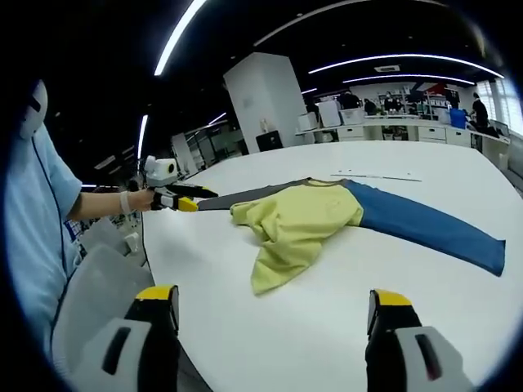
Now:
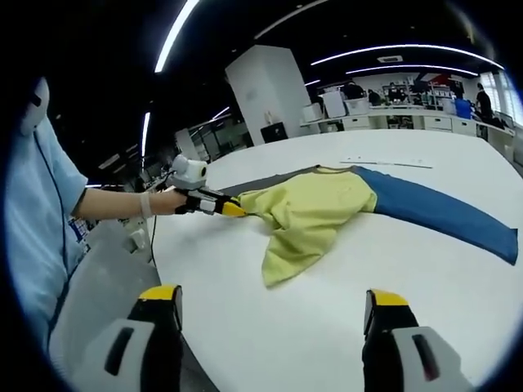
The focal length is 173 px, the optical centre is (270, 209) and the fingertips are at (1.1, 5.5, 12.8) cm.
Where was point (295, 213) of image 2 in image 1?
[283, 227]
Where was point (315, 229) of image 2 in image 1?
[302, 243]
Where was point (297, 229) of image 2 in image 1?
[284, 243]
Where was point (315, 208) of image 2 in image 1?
[302, 222]
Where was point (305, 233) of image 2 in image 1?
[291, 246]
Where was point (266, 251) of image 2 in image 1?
[256, 262]
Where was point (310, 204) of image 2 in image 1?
[299, 217]
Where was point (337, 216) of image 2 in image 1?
[324, 230]
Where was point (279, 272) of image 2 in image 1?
[266, 281]
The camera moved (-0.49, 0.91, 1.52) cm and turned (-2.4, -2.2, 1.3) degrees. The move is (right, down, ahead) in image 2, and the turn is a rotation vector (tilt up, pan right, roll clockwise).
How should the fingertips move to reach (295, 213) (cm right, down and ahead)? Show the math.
Same point in image 1: (283, 227)
Lens distortion: small
Corrected for the turn = (283, 227) rotated by (2.4, 2.2, -1.3) degrees = (290, 219)
Shift in y = 219 - 213 = 6 px, too small to triangulate
Depth ≈ 22.2 cm
Right of the camera = (x - centre x) × depth / focal length = (295 - 270) × 22.2 / 173 = 3.2 cm
Down from the camera = (y - centre y) × depth / focal length = (213 - 209) × 22.2 / 173 = 0.5 cm
Offset = (right, down, depth) - fingertips = (3.2, 0.5, 22.2) - (1.1, 5.5, 12.8) = (2.1, -5.0, 9.4) cm
Between the fingers? no
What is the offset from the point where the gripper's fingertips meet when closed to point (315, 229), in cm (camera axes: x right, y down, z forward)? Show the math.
Same point in image 1: (302, 243)
Lens distortion: small
Corrected for the turn = (302, 243) rotated by (2.4, 2.2, -1.3) degrees = (309, 235)
Shift in x = 309 - 315 = -6 px, too small to triangulate
Depth ≈ 21.5 cm
Right of the camera ≈ 5.8 cm
Down from the camera ≈ 2.7 cm
Offset = (right, down, depth) - fingertips = (5.8, 2.7, 21.5) - (1.1, 5.5, 12.8) = (4.7, -2.8, 8.7) cm
Between the fingers? no
